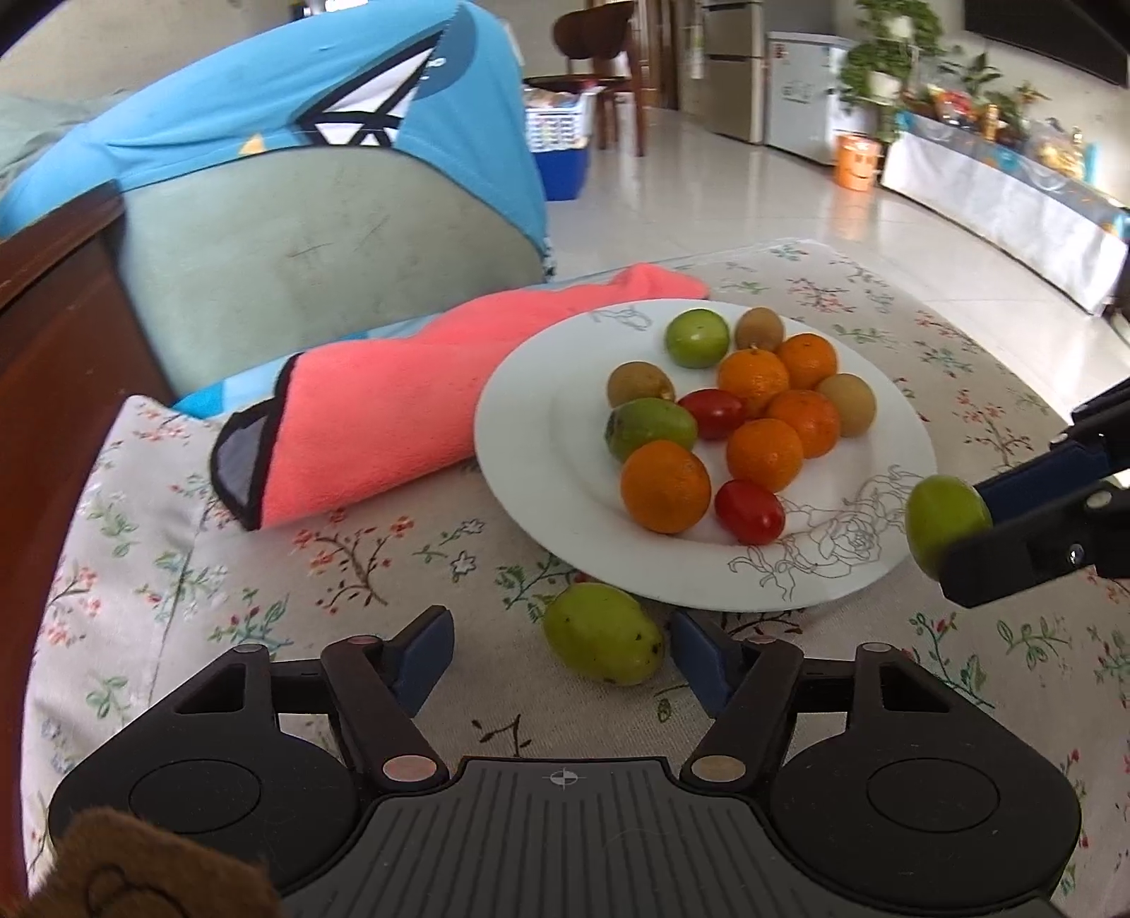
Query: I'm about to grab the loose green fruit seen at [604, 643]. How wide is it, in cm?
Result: Just about 3.5 centimeters.
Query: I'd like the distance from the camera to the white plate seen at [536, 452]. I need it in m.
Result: The camera is 0.212 meters from the white plate seen at [536, 452].
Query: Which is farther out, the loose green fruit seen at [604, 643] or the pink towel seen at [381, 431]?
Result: The pink towel is deeper.
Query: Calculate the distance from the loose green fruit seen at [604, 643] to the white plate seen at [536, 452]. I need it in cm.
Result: It comes to 9.3 centimeters.
